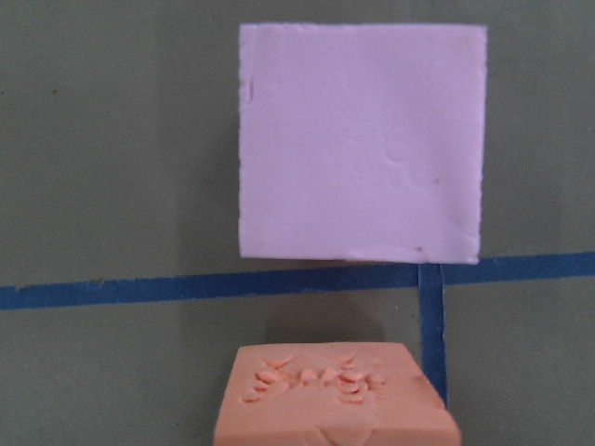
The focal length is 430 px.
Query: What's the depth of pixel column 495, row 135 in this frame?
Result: I'd estimate 16.7 centimeters.
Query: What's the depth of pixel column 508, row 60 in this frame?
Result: I'd estimate 16.5 centimeters.
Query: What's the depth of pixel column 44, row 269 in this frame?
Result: I'd estimate 17.4 centimeters.
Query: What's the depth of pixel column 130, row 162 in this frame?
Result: I'd estimate 17.0 centimeters.
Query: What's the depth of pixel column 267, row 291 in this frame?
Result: I'd estimate 17.3 centimeters.
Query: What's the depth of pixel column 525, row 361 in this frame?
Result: I'd estimate 17.3 centimeters.
